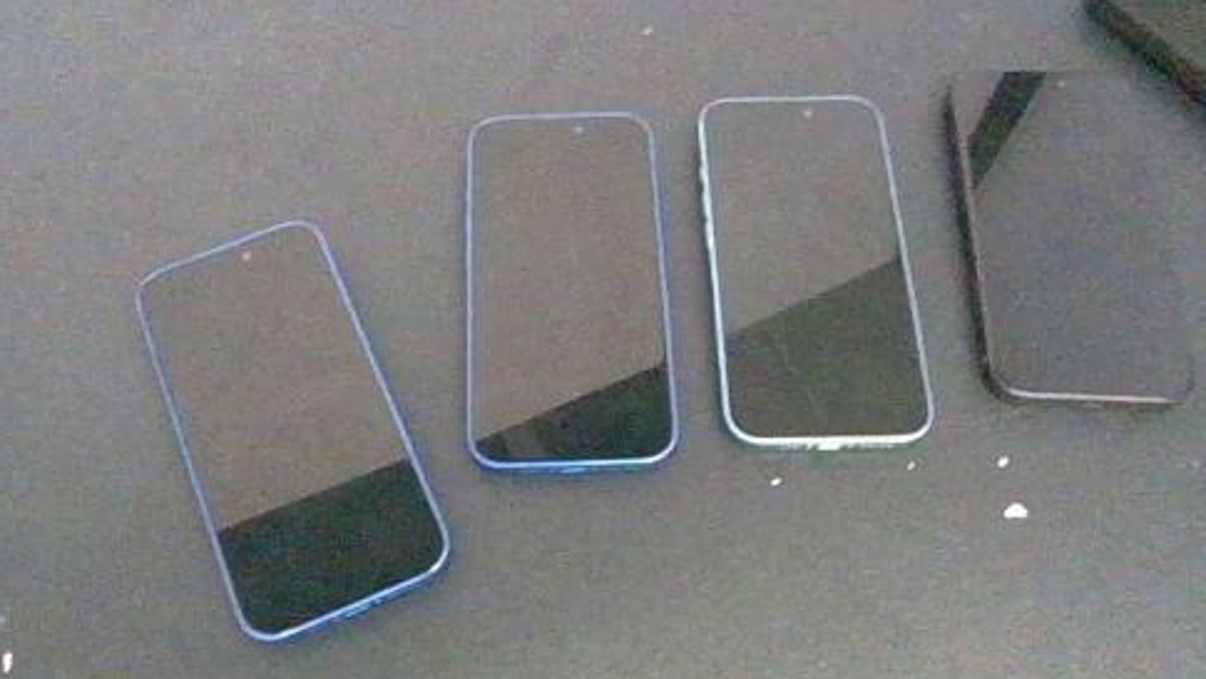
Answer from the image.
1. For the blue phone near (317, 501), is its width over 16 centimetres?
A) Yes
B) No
B
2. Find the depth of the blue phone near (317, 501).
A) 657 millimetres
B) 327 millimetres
B
